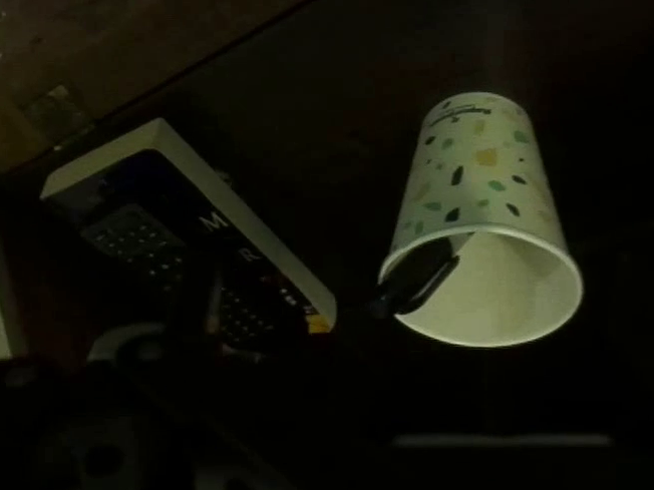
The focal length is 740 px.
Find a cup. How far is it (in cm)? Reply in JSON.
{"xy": [479, 196], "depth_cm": 32.6}
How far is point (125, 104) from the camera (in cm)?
44.9
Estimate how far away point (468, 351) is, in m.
0.484
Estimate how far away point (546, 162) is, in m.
0.419
